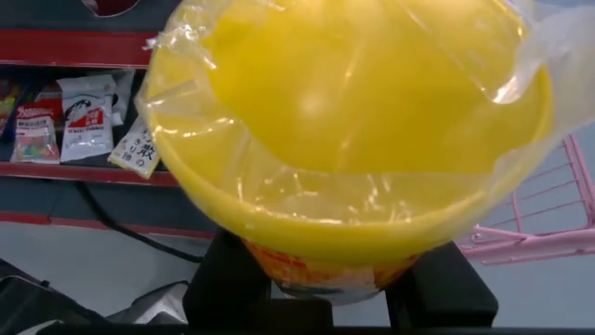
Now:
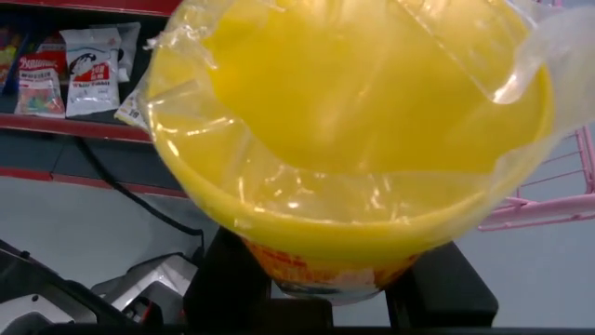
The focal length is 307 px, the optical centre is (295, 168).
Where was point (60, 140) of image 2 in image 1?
[59, 182]
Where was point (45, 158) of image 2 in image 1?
[43, 202]
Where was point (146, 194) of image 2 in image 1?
[145, 234]
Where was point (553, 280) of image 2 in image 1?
[574, 310]
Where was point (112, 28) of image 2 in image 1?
[106, 74]
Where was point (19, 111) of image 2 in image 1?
[14, 158]
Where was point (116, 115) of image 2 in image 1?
[109, 159]
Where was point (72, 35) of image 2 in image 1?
[68, 83]
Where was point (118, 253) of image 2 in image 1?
[115, 297]
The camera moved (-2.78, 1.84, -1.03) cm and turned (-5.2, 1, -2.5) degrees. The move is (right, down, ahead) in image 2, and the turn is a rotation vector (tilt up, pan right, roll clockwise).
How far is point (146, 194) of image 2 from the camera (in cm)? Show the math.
In image 1: (145, 234)
Lens distortion: small
Corrected for the turn = (145, 234) rotated by (5.2, -1, 2.5) degrees = (138, 199)
Disparity in x = 138 - 146 = -8 px, too small to triangulate
Estimated depth ≈ 119.3 cm
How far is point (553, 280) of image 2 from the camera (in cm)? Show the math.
In image 1: (574, 310)
Lens distortion: small
Corrected for the turn = (574, 310) rotated by (5.2, -1, 2.5) degrees = (549, 287)
Disparity in y = 287 - 280 = 7 px, too small to triangulate
Estimated depth ≈ 109.6 cm
